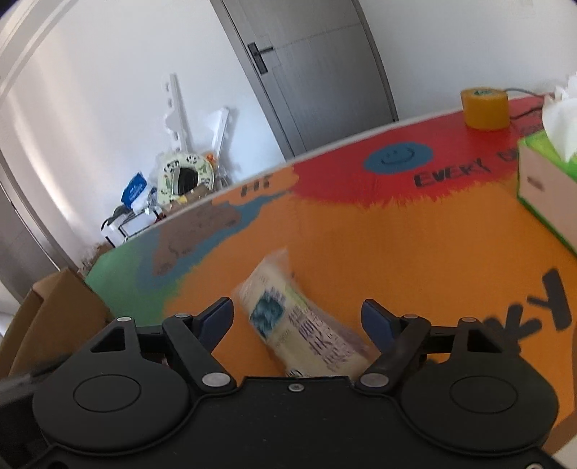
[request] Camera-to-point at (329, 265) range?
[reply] Roughly 22.0cm from the viewpoint.
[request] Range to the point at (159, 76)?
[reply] Approximately 138.5cm.
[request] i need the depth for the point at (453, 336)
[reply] Maybe 7.7cm.
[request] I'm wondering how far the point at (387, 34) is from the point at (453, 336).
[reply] Somewhere around 165.7cm.
